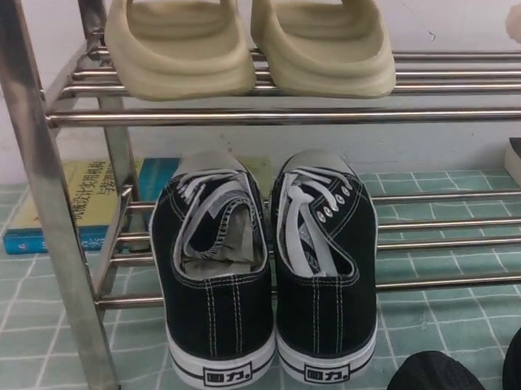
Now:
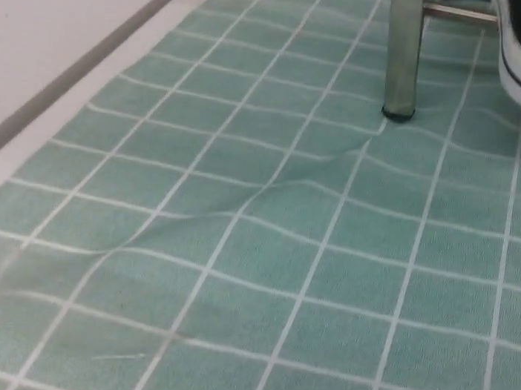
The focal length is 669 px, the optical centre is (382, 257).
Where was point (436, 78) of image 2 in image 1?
[140, 343]
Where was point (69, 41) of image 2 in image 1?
out of view
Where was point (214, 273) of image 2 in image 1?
out of view
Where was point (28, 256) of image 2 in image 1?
out of view
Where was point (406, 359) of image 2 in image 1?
out of view
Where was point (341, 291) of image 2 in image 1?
out of view
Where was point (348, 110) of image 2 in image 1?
out of view
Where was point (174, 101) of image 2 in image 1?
out of view
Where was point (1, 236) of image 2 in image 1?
out of view
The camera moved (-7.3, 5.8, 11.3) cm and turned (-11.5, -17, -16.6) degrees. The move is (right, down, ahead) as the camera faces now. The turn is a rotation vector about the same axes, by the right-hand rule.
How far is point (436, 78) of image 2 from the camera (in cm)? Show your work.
Match in image 1: (140, 343)
Lens distortion: small
Corrected for the turn = (140, 343) rotated by (11.5, 17, 16.6) degrees = (351, 167)
Parallax in y = 167 - 78 = 89 px
Pixels from centre = 167 - 257 = -90 px
Depth = (focal length × move down - pixels from centre × move ahead) / parallax = (669 × 5.8 - (-90) × 11.3) / 89 = (3880.2 - (-1017)) / 89 = 4897.2 / 89 = 55.0 cm
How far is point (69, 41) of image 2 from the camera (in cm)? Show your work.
Match in image 1: out of view, so can't triangulate
Depth ≈ 53.6 cm
